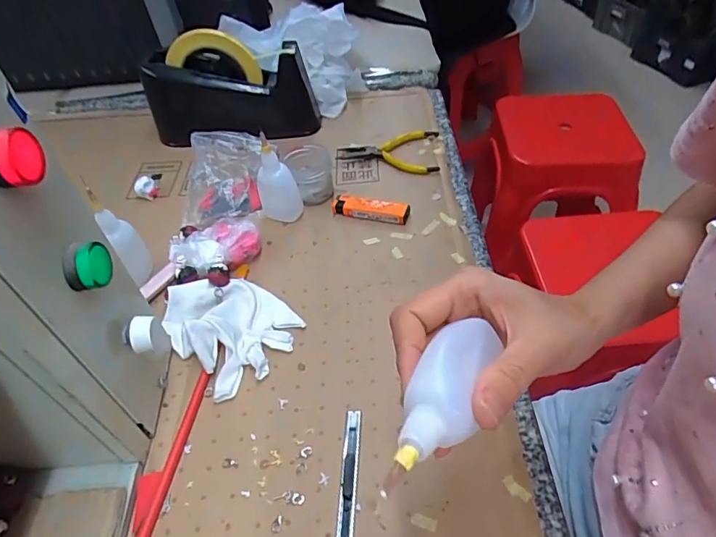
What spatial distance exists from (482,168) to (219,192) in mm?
1125

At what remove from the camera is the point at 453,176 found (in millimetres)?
578

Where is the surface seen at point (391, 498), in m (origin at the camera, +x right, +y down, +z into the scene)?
(0.023, 0.155, 0.333)

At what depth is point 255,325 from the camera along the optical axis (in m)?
0.431

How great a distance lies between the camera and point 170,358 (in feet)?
1.419

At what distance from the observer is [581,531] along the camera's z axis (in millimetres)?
408

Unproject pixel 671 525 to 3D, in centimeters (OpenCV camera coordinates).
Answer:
(18.0, 14.8, 27.5)

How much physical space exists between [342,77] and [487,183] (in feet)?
3.113

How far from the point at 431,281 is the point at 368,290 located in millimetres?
60

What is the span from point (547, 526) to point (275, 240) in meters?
0.351

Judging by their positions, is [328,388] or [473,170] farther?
[473,170]

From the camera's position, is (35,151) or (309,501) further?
(309,501)

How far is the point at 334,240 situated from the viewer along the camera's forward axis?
1.666 ft

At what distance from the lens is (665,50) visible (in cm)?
224.1

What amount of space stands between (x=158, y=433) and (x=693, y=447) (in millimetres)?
354

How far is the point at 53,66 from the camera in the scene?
802 millimetres

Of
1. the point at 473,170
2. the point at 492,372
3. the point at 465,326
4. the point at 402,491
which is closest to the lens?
the point at 492,372

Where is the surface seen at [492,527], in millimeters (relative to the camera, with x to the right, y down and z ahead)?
(88, 170, 320)

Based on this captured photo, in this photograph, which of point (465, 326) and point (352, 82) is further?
point (352, 82)

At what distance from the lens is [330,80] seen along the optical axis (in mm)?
687

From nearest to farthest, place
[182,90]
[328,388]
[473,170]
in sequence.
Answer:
[328,388] < [182,90] < [473,170]

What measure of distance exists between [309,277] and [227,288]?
75 millimetres

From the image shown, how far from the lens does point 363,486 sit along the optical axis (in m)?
0.338
